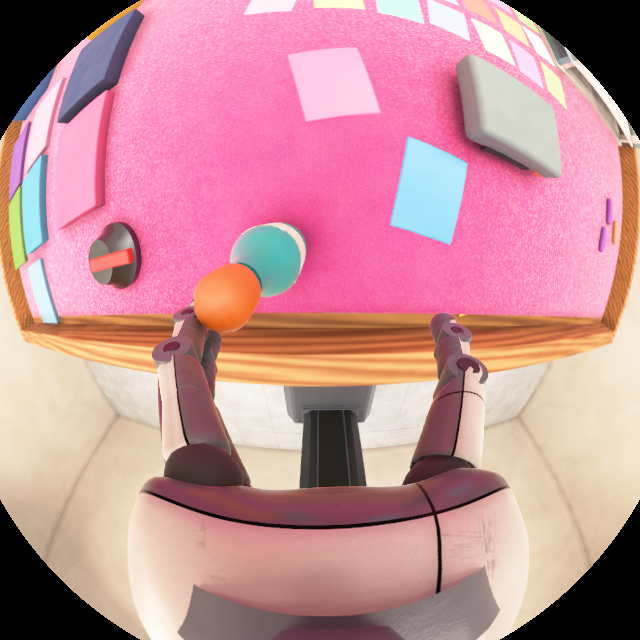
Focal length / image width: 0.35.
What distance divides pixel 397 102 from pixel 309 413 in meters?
1.153

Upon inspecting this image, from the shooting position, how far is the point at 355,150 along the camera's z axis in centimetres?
19.3

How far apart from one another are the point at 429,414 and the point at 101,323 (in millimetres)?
546

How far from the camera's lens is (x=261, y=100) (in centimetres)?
16.0

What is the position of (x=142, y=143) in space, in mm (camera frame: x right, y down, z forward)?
(-248, -246, 164)

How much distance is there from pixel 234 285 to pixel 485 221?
0.316 m

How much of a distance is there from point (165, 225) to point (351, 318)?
28.5 cm

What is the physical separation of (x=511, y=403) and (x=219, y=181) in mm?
2719

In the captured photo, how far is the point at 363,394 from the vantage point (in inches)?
40.45

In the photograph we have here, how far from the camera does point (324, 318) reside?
294 millimetres

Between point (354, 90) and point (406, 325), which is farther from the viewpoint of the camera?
point (406, 325)

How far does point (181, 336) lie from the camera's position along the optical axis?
0.250 feet

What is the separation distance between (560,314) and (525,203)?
0.291m

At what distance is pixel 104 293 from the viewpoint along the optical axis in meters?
0.265

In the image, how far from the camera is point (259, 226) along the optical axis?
0.518 ft

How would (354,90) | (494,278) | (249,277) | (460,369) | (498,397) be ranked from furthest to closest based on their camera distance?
(498,397) → (494,278) → (354,90) → (249,277) → (460,369)

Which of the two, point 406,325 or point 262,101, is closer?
point 262,101

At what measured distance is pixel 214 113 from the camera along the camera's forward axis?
162mm

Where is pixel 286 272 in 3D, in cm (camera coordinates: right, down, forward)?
(-2.5, -3.5, 15.8)

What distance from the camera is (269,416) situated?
149.5cm

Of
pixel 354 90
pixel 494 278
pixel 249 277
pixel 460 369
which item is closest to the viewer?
pixel 460 369

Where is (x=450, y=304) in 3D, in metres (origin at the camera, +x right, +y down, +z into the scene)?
(0.186, -0.022, 0.277)
